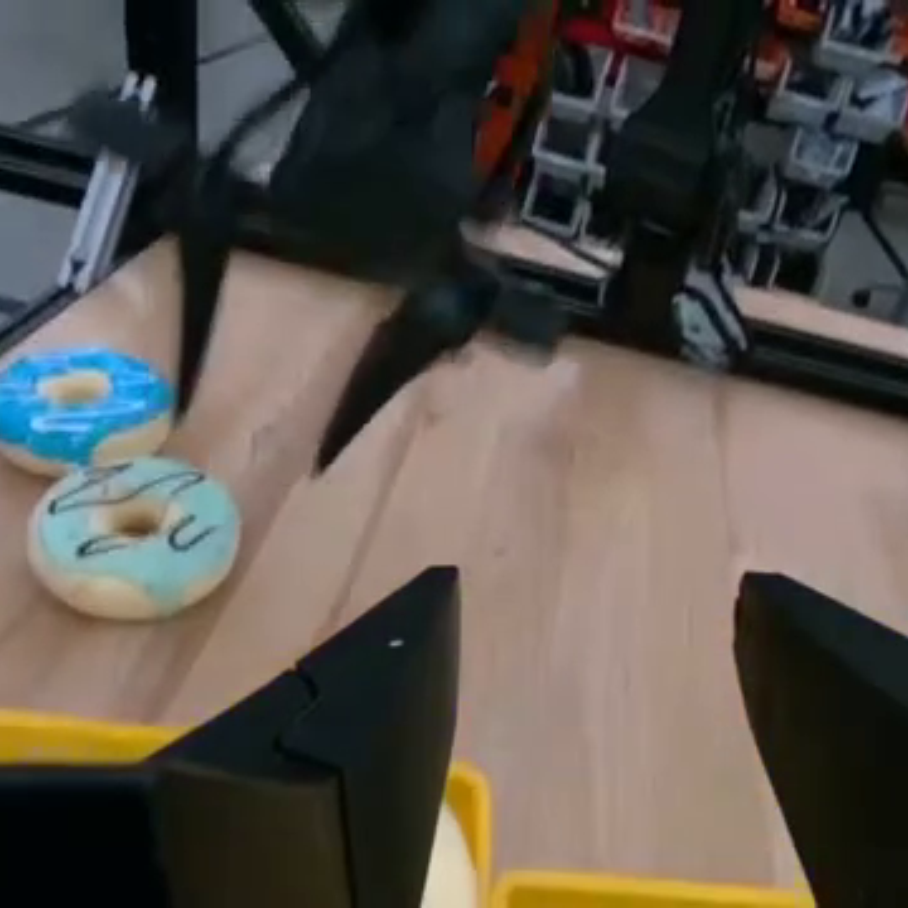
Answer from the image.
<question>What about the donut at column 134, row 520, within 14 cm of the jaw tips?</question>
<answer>No</answer>
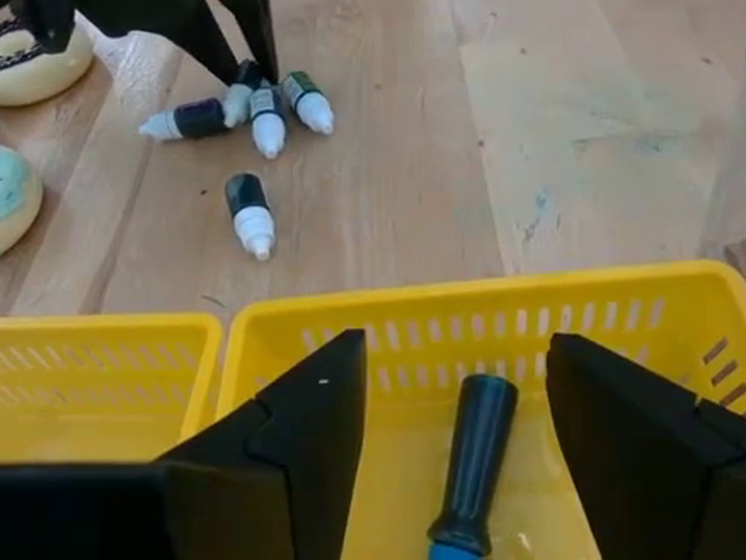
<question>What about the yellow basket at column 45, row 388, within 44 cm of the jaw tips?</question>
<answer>Yes</answer>
